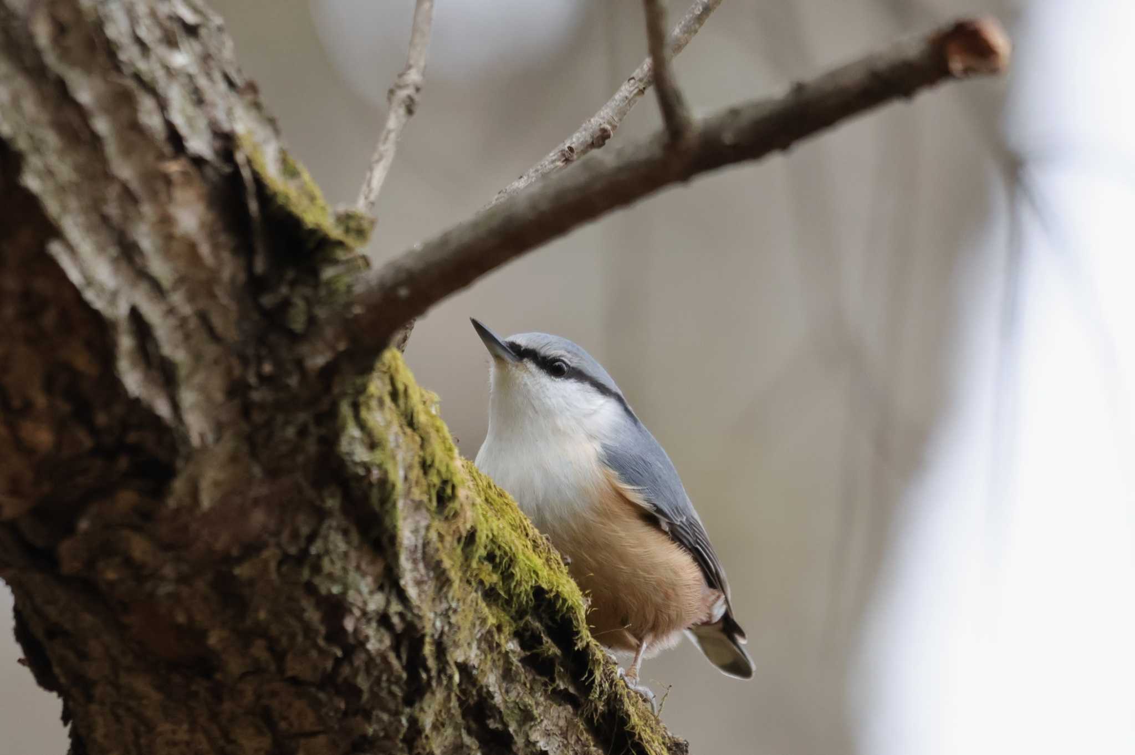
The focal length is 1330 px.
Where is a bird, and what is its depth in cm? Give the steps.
Position in the image: (606, 502)
Endpoints: (470, 318), (732, 676)
Span in pixels = √((732 - 470)² + (676 - 318)²) = 444 px
Real span ≈ 12.5 cm
Distance from the camera = focal length × real span / span in pixels = 1330 × 12.5 / 444 = 37.4 cm
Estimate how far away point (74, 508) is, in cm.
21.4
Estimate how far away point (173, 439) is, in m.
0.211
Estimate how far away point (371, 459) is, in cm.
22.4
